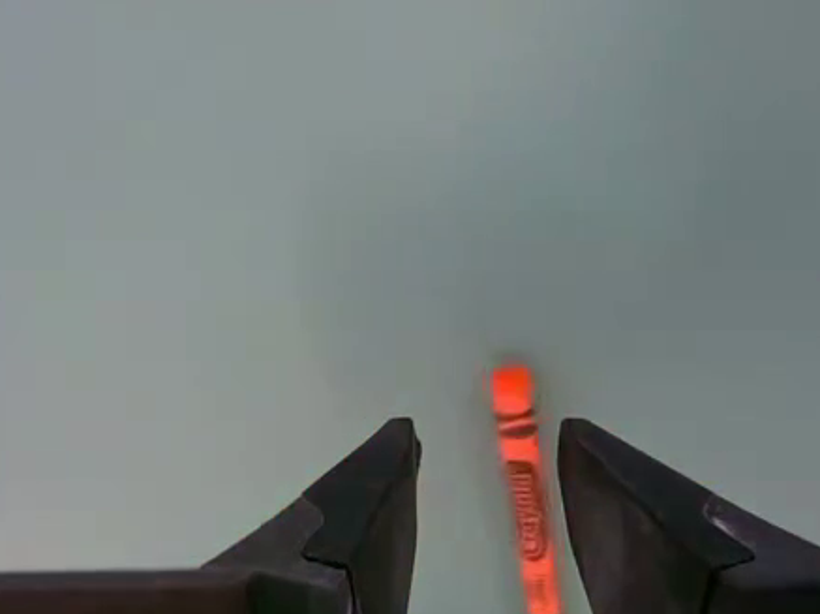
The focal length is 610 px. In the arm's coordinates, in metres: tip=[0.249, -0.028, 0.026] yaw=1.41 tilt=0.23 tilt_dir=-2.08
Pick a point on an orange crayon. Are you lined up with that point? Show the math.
Orange crayon: pixel (511, 376)
Going straight down, the gripper lands at: (505, 391)
Offset right in the image ≈ 0.001 m
Offset up in the image ≈ 0.003 m
Image right, in the arm's axes = (cos(yaw), sin(yaw)) = (cos(1.41), sin(1.41)) = (0.160, 0.987)
Image up, in the arm's axes = (-sin(yaw), cos(yaw)) = (-0.987, 0.160)
Move = offset right · image right + offset up · image up = 0.001 · (0.160, 0.987) + 0.003 · (-0.987, 0.160) = (-0.003, 0.001) m
New position = tip + move = (0.249, -0.028) + (-0.003, 0.001) = (0.246, -0.027) m
Length of the move = √((-0.003)² + 0.001²) = 0.003 m
Lined up (within 0.02 m)? 0.003 < 0.02, so yes
